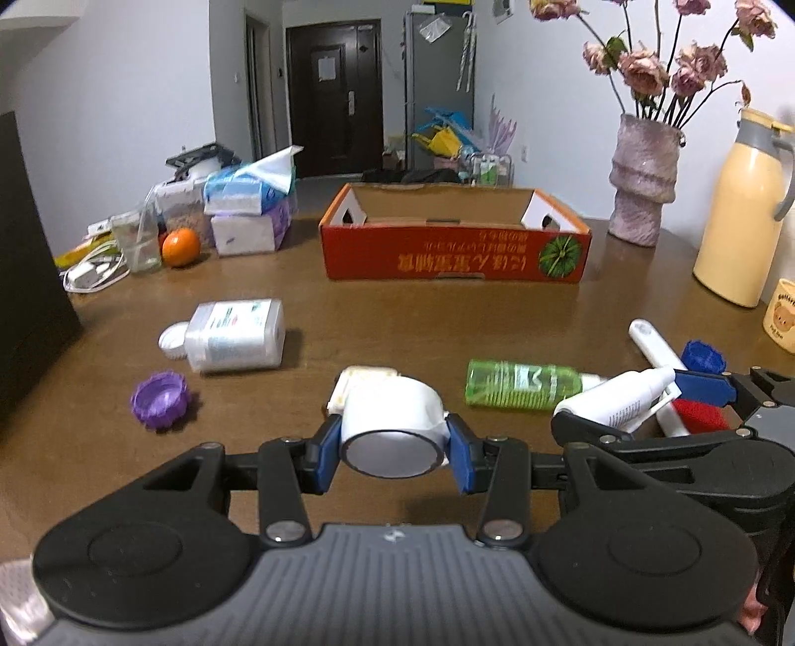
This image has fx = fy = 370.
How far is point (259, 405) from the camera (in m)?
0.28
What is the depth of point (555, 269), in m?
0.42
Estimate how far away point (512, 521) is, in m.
0.06
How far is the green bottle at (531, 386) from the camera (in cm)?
27.3
